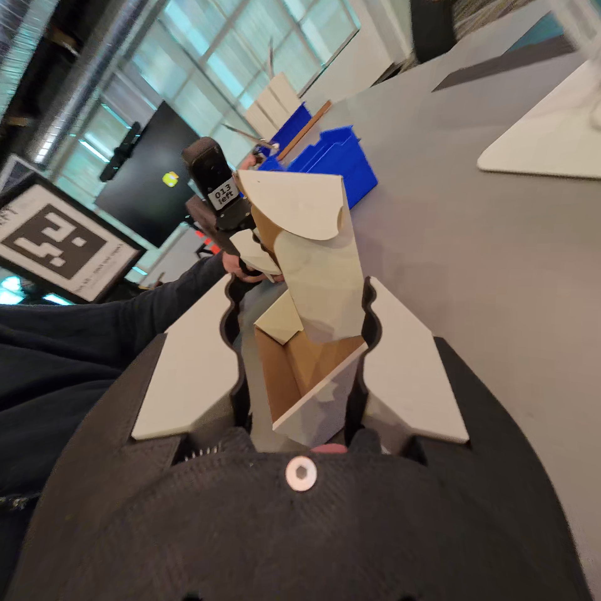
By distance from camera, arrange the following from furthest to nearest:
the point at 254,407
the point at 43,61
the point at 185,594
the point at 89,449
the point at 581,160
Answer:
the point at 43,61
the point at 254,407
the point at 581,160
the point at 89,449
the point at 185,594

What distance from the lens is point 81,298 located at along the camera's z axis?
0.69 meters

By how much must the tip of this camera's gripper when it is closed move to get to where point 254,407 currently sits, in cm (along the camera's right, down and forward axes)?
(-5.8, 14.7, 15.9)

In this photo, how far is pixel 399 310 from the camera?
103mm

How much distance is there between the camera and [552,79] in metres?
0.29

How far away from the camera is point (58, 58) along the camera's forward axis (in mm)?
3144

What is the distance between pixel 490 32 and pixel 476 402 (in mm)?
784

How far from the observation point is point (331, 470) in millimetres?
50

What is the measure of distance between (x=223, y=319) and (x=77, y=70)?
196.62 inches

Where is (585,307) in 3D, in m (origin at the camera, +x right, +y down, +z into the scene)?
(0.168, 0.004, 0.149)

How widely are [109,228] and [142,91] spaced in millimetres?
4670

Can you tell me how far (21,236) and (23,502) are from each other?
27.68 inches

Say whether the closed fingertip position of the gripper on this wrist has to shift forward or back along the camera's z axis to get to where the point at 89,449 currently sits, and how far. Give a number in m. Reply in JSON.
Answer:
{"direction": "back", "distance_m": 0.096}

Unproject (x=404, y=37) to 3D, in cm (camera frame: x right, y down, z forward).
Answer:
(155.0, -391.2, 374.5)

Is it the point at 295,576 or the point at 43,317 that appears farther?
the point at 43,317

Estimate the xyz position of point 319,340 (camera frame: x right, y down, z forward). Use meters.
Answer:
(0.012, 0.026, 0.163)

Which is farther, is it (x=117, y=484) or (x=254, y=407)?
(x=254, y=407)

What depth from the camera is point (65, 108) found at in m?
3.28

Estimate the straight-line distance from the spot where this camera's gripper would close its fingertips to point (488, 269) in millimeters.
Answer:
162

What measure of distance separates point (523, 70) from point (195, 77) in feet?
17.14

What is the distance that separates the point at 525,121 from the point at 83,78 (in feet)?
16.08

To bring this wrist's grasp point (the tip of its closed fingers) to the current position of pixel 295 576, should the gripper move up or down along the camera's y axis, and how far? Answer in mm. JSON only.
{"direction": "down", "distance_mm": 57}

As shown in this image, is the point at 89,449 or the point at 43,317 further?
the point at 43,317

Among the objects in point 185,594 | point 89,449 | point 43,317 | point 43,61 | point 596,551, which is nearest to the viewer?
point 185,594

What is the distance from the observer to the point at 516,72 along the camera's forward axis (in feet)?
1.15

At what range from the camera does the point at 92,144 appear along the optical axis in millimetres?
4014

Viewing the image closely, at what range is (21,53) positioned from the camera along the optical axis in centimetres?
232.2
